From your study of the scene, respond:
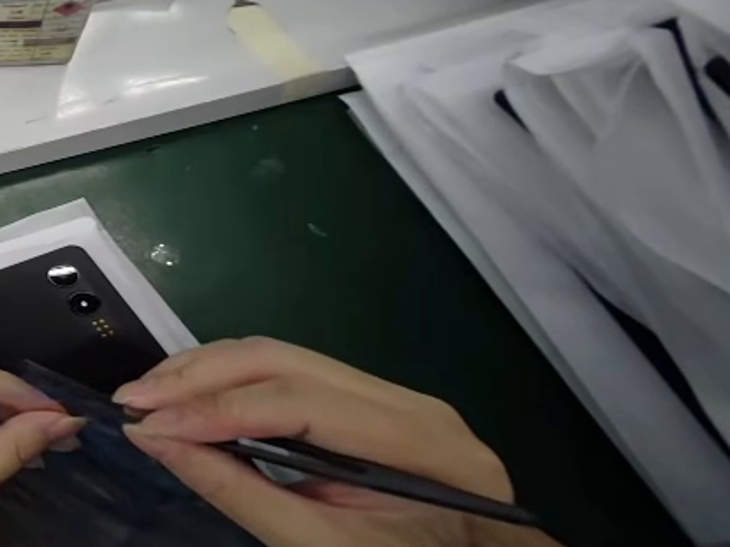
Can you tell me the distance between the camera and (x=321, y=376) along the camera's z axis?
0.729 feet

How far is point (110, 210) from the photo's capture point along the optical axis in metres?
0.35

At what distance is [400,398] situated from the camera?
0.23 metres

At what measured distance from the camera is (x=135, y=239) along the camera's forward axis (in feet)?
1.17

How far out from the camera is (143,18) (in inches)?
13.49

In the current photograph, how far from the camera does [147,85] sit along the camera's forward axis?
1.078 feet

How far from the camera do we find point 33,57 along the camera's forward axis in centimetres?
29.1

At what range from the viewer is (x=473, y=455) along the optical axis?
227 mm
